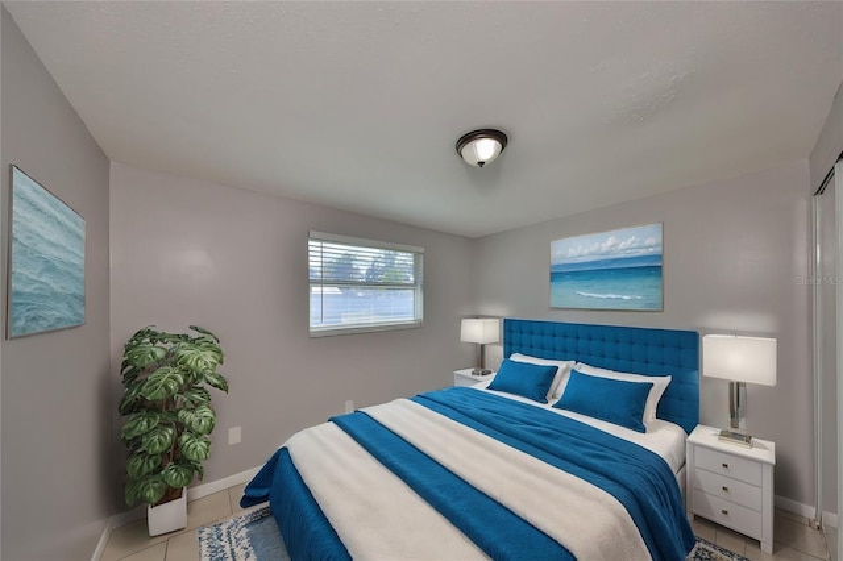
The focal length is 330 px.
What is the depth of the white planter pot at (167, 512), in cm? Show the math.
Endpoints: (186, 487), (150, 536)
Real size ≈ 37.7 cm
Size in the image = √((186 − 150)² + (536 − 487)²) = 61 px
Distance = focal length × real size ÷ size in the image = 330 × 37.7 ÷ 61 = 204.0 cm
